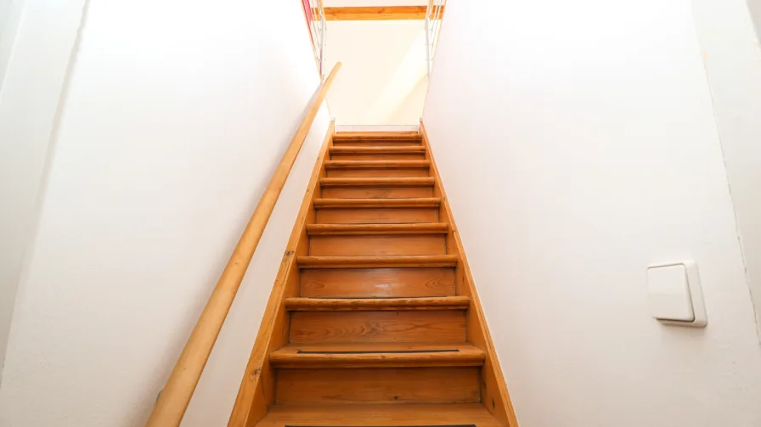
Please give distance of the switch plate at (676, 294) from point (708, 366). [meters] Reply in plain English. From the switch plate at (676, 294) to point (708, 366) it is 0.093 m.
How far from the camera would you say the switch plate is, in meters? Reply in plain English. Looking through the camera, the switch plate is about 0.579 m away.
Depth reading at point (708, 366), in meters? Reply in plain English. The camera sees point (708, 366) at a depth of 0.559 m.
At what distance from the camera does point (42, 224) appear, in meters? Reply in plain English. Along the camera's viewing axis, point (42, 224) is 0.558 m out.
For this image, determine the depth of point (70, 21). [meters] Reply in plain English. The camera depth at point (70, 21) is 0.581 m.
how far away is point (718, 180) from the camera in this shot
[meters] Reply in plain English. The range from the camera to point (718, 180) is 0.550 m.
